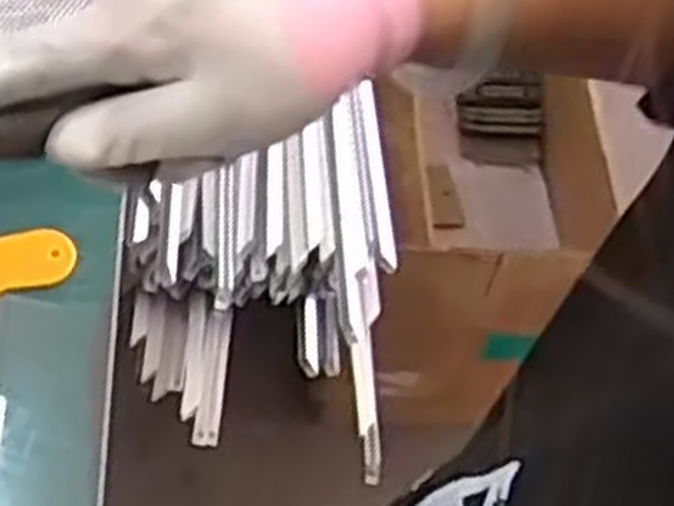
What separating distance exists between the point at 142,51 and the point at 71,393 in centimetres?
29.0

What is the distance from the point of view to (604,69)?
463 mm

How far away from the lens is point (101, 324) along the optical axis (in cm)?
61.2

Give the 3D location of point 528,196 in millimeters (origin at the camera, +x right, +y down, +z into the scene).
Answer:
(202, -66, 1268)

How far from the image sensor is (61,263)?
61.3 centimetres

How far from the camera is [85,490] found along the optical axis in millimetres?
552

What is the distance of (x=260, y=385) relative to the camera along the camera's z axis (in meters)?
1.32

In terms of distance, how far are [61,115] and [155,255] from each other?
40.1 cm

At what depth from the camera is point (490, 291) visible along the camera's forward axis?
1.00 m

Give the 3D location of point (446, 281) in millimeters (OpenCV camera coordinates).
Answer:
(89, 22, 986)

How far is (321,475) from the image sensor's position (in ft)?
4.41

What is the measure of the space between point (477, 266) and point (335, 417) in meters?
0.42

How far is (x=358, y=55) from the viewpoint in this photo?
1.214 ft

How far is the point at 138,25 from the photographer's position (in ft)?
1.12

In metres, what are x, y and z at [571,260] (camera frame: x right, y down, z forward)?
(0.186, 0.004, 0.963)
